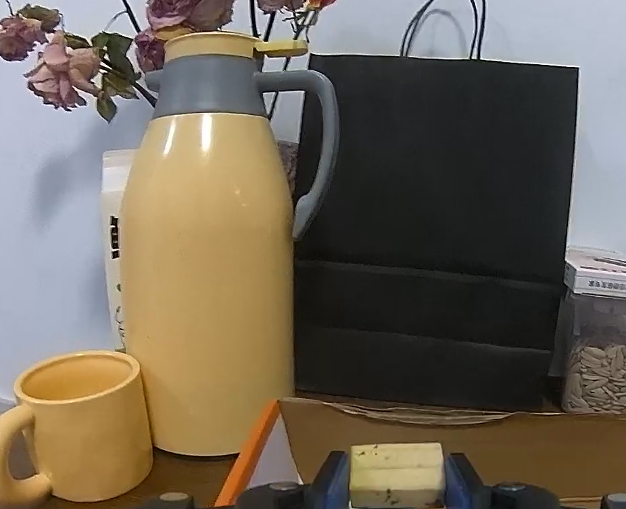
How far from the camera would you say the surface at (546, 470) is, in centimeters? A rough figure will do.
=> 28 centimeters
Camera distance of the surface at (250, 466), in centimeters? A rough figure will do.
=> 23 centimeters
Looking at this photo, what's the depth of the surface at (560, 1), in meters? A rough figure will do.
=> 0.48 meters
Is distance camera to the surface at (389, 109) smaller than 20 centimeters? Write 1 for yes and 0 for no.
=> 0
